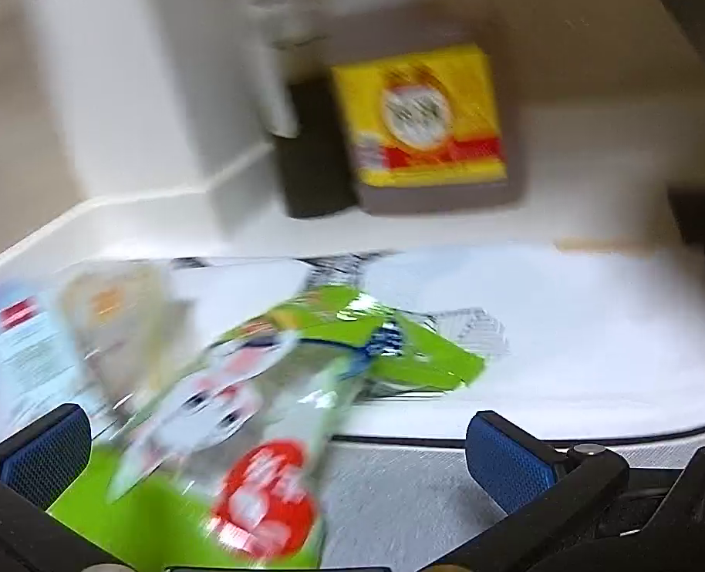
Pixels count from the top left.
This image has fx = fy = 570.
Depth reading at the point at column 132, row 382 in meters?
I'd estimate 0.296 meters.

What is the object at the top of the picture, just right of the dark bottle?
It is a brownish container with a yellow and red label.

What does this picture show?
A blurry view past two blue-padded gripper fingers shows several packages and some containers on and around a pale surface.

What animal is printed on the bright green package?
It has a white cartoon rabbit's face printed on it.

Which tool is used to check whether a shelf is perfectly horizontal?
A spirit level

